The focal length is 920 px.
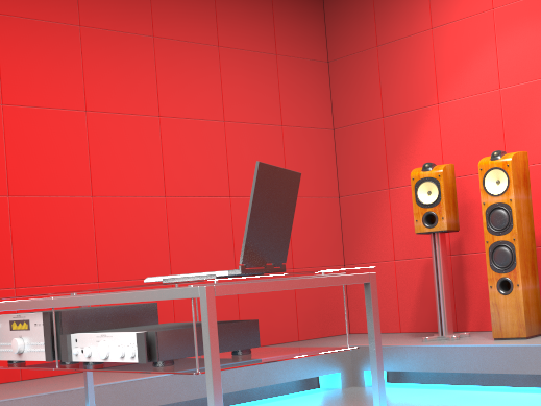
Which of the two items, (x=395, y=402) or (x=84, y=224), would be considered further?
(x=84, y=224)

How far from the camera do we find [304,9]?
6760 millimetres

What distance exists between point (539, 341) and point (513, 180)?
89 centimetres

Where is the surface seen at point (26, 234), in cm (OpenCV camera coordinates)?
(-133, 18, 520)

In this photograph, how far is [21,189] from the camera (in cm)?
522

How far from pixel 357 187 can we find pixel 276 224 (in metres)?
4.16

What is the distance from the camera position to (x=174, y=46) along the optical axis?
5.99 meters

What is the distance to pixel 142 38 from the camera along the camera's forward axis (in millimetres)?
5839

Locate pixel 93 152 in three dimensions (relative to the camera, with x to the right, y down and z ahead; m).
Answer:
(-1.03, -0.29, 5.52)

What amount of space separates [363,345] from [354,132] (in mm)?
1794

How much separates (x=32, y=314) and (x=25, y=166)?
258 centimetres

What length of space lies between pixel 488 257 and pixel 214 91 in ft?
7.13

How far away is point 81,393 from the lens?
4413 millimetres

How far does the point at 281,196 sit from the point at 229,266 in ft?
11.7

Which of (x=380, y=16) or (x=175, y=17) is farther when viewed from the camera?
(x=380, y=16)

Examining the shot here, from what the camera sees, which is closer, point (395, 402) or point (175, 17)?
point (395, 402)

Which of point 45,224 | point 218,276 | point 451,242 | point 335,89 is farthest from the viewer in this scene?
point 335,89

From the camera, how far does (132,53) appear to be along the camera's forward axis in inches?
228

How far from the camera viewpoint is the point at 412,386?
5292 millimetres

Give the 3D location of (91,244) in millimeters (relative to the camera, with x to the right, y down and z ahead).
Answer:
(-1029, 244, 5441)

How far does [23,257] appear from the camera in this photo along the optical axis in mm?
5173

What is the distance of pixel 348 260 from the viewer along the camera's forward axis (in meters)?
6.69

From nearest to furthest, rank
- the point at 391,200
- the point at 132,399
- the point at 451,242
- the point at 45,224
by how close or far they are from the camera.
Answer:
1. the point at 132,399
2. the point at 45,224
3. the point at 451,242
4. the point at 391,200
